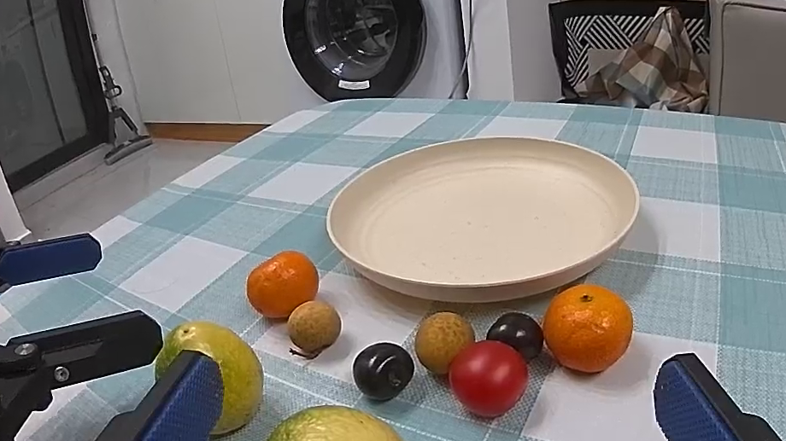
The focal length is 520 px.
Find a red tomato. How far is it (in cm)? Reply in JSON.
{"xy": [488, 377], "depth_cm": 19.5}
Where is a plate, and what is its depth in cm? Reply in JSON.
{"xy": [488, 219], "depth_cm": 35.3}
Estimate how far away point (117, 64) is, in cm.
215.5
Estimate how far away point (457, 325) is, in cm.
22.8
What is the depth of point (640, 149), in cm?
43.6
